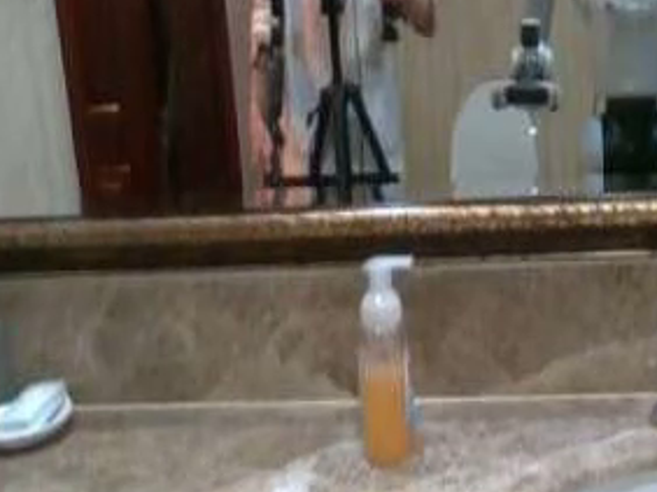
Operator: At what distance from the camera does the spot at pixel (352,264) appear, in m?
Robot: 0.840 metres
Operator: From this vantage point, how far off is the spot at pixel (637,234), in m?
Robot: 0.768 metres
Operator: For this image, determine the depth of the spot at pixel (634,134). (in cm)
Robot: 114.8 centimetres
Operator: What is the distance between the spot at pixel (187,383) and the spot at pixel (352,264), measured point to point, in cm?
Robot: 24.0 centimetres
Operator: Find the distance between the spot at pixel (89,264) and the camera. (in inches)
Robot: 36.4 inches
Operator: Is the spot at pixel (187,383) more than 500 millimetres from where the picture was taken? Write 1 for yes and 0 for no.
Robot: 1
